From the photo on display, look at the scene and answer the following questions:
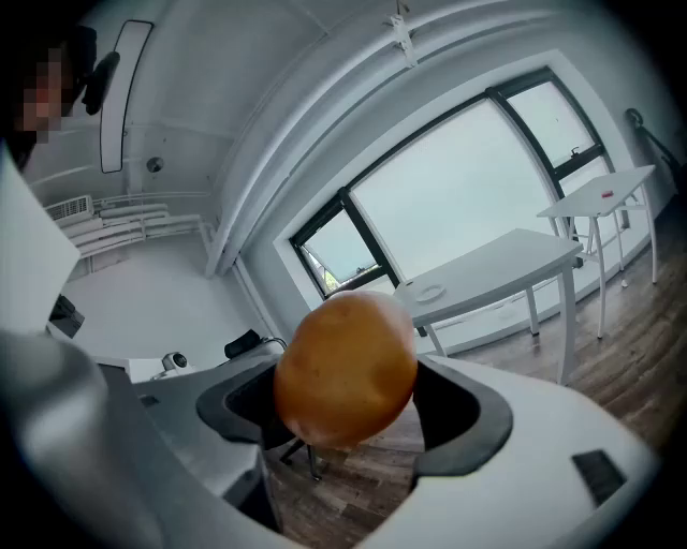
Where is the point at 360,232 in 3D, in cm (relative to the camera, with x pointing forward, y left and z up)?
(149.7, -14.9, 40.3)

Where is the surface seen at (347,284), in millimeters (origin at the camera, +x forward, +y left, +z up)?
(1776, -31, -111)

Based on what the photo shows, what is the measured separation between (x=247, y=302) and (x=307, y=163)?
1982 millimetres

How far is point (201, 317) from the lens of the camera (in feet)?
5.412

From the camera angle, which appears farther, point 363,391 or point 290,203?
point 290,203

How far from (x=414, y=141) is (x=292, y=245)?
169.9 cm

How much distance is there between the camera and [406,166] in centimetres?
120.4

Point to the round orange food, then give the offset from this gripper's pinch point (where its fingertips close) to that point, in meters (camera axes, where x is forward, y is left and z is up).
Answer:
[347,369], offset (-0.034, -0.008, 0.007)

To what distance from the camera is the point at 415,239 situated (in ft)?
4.484

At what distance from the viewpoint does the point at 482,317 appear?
1176mm

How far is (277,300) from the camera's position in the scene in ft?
6.736

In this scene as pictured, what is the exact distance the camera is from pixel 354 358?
74 millimetres

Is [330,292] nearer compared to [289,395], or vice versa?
[289,395]

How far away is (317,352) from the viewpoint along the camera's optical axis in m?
0.077

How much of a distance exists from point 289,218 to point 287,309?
1132 millimetres

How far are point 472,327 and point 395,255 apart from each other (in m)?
0.965

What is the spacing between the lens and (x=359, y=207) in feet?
4.824

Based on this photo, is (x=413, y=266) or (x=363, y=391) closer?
(x=363, y=391)
